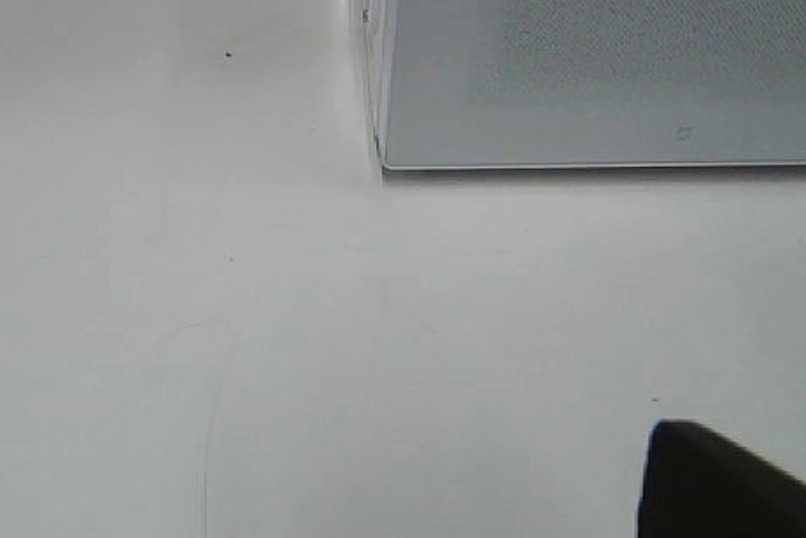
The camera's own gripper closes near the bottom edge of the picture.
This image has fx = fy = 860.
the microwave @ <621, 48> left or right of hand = right
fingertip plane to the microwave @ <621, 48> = 0.388 meters
